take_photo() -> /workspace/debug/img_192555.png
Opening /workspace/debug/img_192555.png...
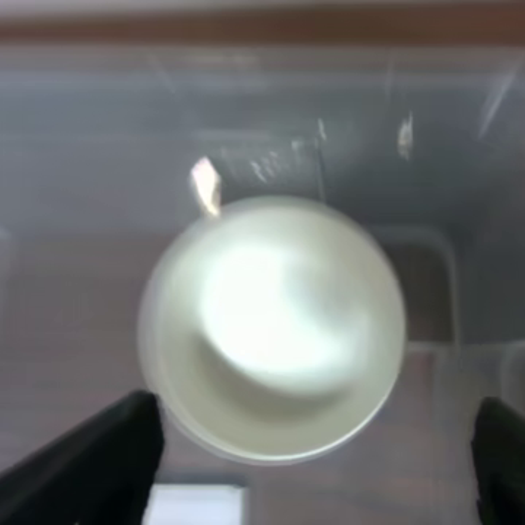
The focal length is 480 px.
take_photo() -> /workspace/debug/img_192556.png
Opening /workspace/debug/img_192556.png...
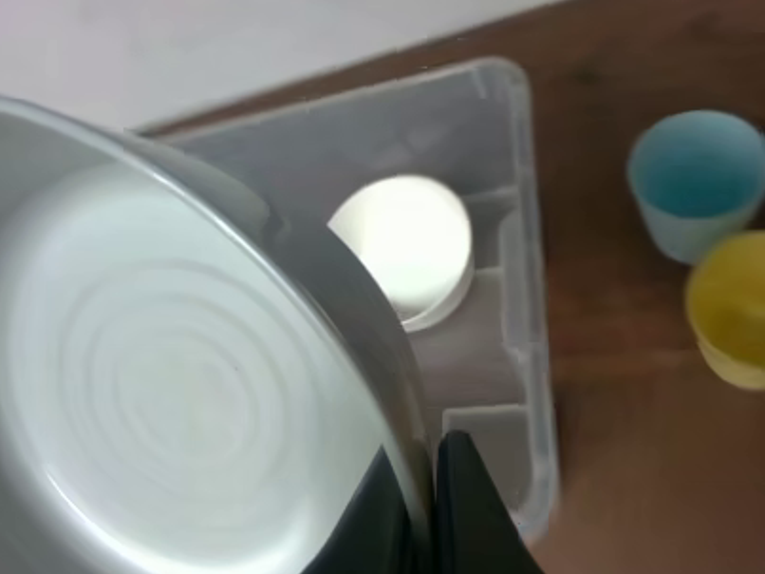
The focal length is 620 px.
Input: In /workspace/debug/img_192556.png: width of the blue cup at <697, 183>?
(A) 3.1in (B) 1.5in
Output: (A)
